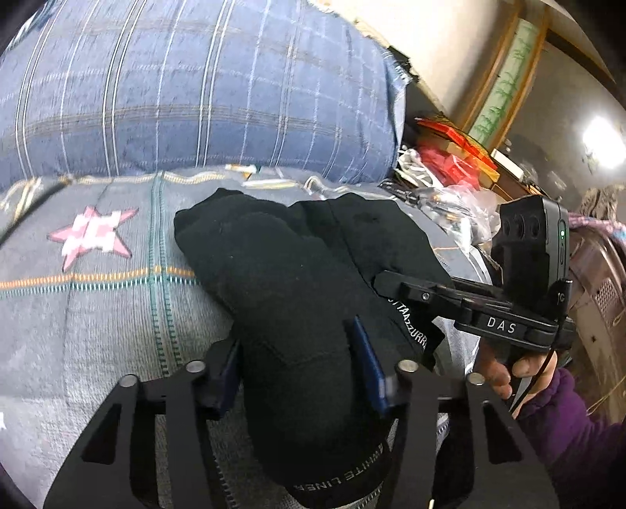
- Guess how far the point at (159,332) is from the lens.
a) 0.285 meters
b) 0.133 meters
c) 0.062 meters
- b
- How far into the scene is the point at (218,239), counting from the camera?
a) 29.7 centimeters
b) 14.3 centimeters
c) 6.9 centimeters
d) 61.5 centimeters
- b
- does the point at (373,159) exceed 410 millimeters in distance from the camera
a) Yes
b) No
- a
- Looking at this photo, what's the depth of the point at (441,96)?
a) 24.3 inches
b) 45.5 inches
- b
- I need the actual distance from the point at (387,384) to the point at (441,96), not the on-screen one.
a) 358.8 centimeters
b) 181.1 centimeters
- b
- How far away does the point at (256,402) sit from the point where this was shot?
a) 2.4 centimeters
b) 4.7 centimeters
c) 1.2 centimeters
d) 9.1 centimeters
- d
